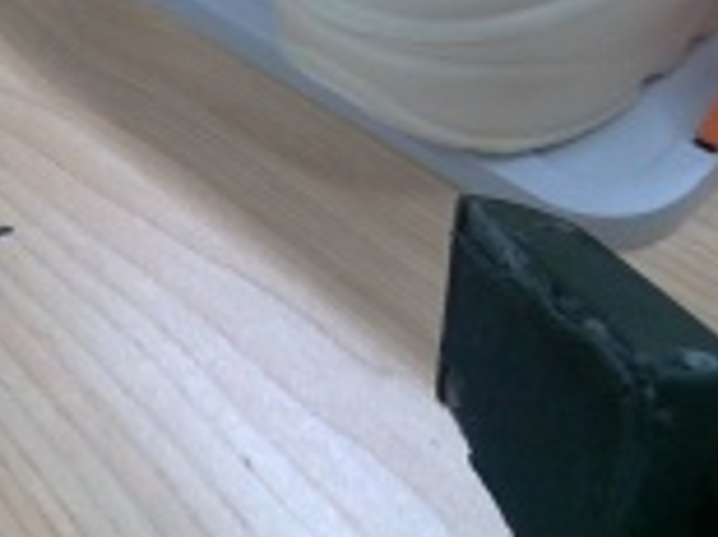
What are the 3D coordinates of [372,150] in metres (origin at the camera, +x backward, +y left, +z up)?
(-0.249, -0.002, 0.029)

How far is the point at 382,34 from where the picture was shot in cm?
20.3

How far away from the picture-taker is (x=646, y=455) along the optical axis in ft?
0.256

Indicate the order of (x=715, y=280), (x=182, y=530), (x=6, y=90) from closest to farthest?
(x=182, y=530), (x=715, y=280), (x=6, y=90)

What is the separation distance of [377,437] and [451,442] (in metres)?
0.014

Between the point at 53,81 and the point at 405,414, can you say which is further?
the point at 53,81

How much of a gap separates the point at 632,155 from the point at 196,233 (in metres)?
0.096

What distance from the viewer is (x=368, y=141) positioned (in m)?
0.252

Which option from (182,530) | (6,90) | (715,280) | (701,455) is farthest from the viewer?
(6,90)

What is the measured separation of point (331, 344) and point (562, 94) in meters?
0.070

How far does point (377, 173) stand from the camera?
0.246m

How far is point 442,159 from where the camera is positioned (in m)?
0.239

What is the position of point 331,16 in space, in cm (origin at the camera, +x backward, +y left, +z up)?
(-20.7, 0.6, 5.1)

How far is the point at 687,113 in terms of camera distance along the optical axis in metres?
0.235

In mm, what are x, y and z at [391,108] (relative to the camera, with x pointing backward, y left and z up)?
(-218, -6, 34)

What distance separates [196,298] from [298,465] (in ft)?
0.153

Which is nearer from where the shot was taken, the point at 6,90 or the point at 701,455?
the point at 701,455

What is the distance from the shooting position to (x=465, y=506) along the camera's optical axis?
200 mm

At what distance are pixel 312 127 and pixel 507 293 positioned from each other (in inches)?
6.60

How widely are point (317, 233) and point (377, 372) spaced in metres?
0.039

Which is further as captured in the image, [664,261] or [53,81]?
[53,81]

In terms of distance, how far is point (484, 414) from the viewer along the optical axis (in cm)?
9.8

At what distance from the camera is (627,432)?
7.8 centimetres
